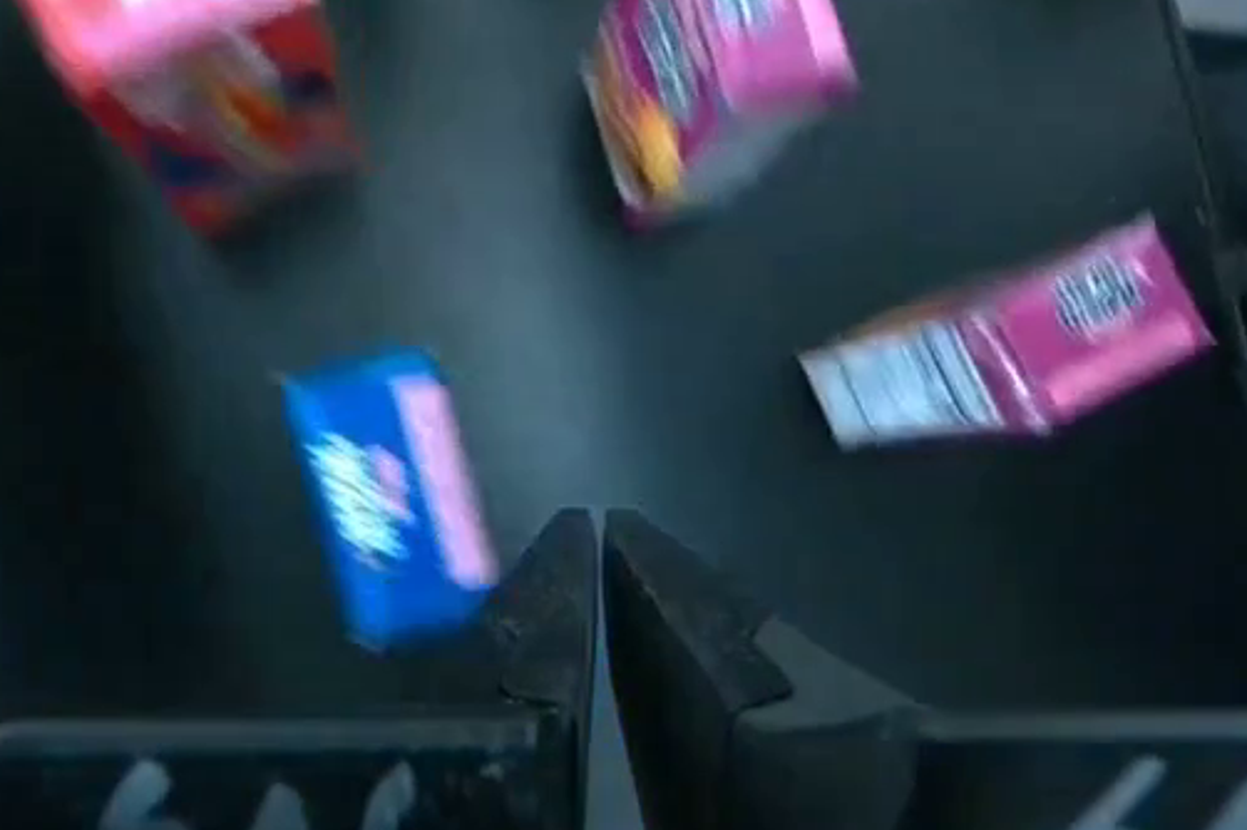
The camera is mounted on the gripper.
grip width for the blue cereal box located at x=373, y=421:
4 cm.
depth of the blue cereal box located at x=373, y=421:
21 cm.
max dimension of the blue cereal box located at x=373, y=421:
7 cm.
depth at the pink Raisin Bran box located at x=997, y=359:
24 cm.
